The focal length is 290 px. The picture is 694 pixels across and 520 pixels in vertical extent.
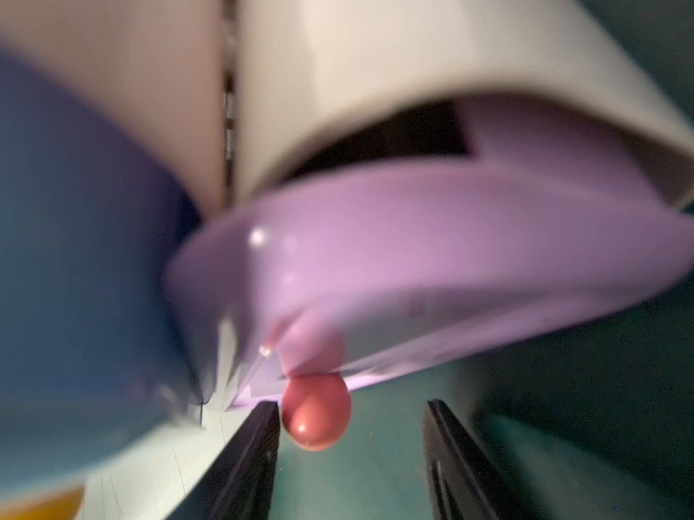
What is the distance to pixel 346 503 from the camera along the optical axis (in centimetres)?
16.3

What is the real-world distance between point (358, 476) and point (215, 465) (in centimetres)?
11.1

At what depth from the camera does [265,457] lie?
0.09 metres

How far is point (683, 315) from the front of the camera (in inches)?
2.26

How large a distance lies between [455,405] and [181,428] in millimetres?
90

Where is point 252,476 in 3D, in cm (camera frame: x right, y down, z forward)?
(-2.5, 5.3, 7.6)

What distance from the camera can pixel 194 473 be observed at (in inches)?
22.09

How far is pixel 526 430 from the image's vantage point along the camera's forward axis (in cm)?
8.1

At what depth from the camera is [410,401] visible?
4.81 inches

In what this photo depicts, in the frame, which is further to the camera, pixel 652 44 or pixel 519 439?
pixel 519 439

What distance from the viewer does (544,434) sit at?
0.253ft

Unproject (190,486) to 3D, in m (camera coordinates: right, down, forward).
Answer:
(-0.299, 0.401, 0.551)

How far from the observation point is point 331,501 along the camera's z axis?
0.588ft

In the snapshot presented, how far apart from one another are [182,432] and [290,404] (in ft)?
0.12

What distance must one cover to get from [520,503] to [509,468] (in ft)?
0.09

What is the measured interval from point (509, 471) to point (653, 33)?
100mm

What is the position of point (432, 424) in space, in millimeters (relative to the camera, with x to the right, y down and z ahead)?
(26, 46, 90)

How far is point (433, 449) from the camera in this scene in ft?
0.29
